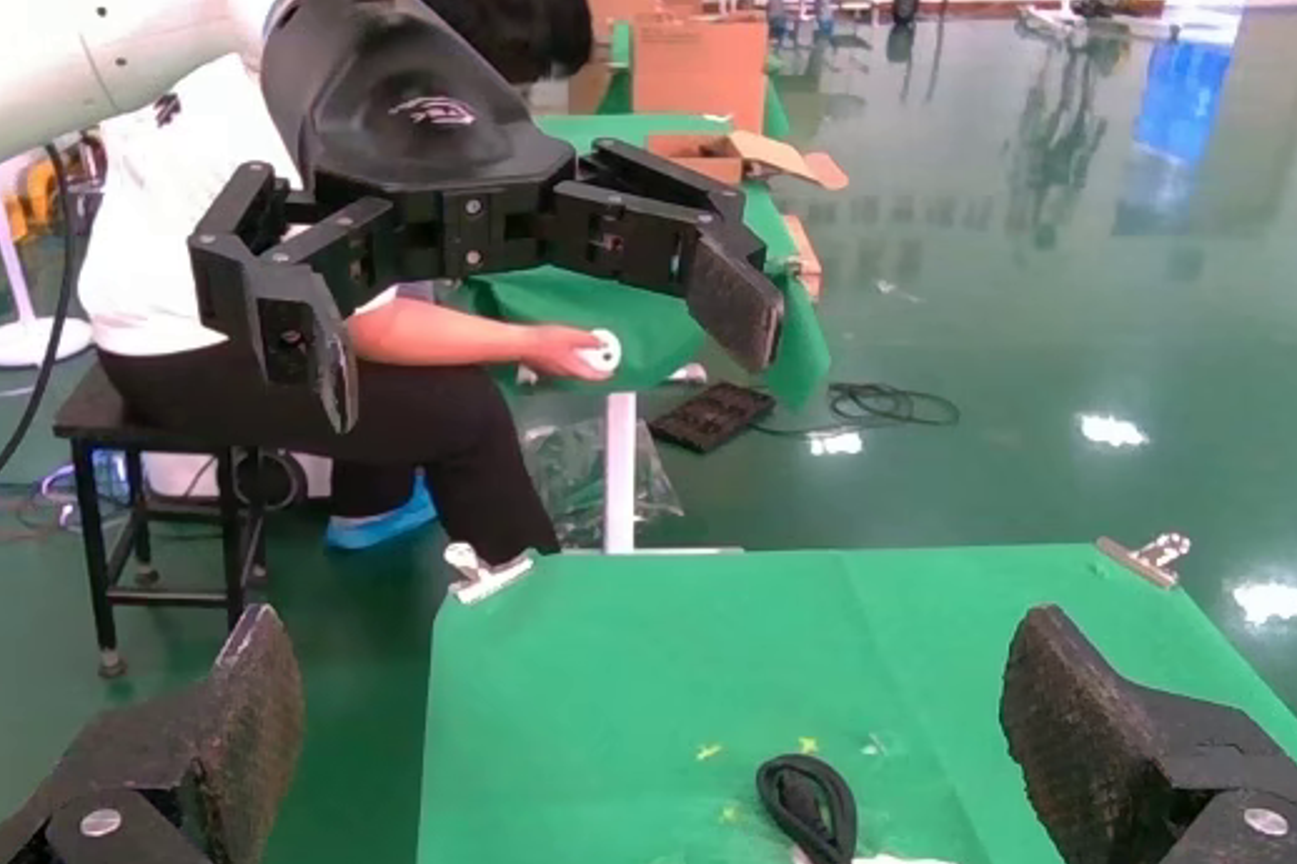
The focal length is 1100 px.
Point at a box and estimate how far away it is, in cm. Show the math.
Location: (697, 53)
Edge pixels: (634, 71), (764, 71)
Size in pixels = 764 - 634 = 130 px
Real size ~ 27.4 cm
Depth = focal length * real size / size in pixels = 1100 * 27.4 / 130 = 231.8 cm
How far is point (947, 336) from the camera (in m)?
2.938
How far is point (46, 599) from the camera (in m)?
2.058
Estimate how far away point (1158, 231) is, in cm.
358.8
